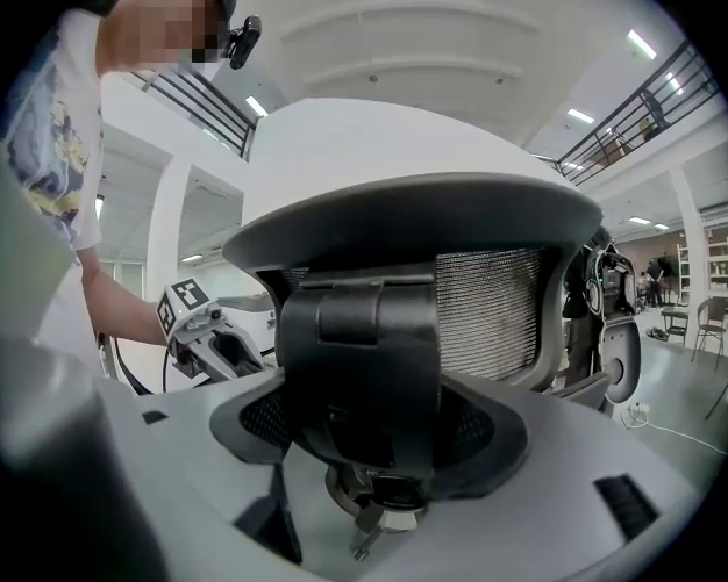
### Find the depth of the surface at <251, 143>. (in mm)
1738

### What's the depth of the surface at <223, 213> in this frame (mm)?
2428

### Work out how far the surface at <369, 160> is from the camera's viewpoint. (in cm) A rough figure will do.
140

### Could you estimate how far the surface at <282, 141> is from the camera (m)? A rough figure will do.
1.61

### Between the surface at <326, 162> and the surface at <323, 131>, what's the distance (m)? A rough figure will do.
0.45

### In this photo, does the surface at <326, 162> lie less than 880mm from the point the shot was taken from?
No

